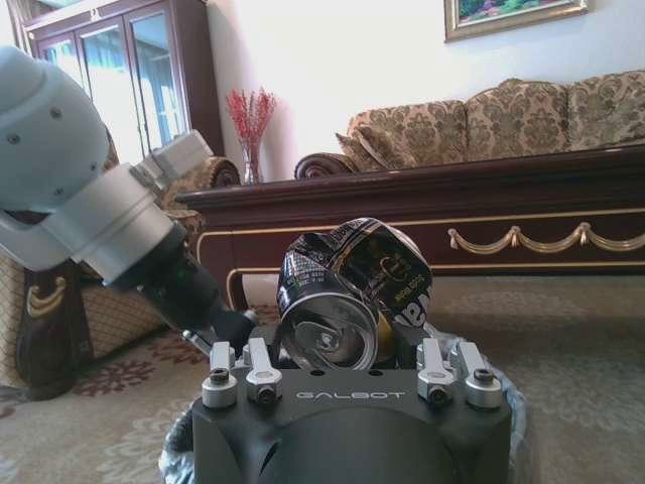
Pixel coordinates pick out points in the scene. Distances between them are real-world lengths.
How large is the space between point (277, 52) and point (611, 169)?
2788mm

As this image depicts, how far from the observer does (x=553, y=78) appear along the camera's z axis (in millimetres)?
2371

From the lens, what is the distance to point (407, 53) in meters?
2.642

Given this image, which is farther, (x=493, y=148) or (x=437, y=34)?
(x=437, y=34)

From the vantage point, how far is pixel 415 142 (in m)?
2.394

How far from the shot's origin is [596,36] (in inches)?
89.10

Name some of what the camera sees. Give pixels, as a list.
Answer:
- trash (353, 304)

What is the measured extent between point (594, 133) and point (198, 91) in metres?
2.573

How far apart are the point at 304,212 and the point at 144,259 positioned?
595 mm

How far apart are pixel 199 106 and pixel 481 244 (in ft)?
8.956

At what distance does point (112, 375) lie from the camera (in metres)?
1.150

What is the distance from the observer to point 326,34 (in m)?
2.812

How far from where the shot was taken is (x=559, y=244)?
2.282ft

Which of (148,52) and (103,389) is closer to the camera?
(103,389)

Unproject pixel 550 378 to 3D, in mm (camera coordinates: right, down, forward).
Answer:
(538, 310, 906)

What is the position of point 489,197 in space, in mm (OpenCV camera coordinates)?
(312, -87, 718)

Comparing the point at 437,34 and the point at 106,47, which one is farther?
the point at 106,47

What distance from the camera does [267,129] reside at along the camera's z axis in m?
3.098
